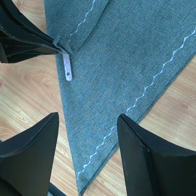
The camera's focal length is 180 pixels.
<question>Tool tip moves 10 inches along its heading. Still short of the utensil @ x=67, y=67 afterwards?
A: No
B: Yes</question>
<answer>A: No</answer>
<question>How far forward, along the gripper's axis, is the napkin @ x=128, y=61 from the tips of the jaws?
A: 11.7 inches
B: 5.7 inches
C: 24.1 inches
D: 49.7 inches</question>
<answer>B: 5.7 inches</answer>
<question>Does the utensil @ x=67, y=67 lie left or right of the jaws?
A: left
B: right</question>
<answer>A: left</answer>
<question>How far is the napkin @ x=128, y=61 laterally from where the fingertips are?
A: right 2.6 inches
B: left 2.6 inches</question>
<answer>A: right 2.6 inches</answer>
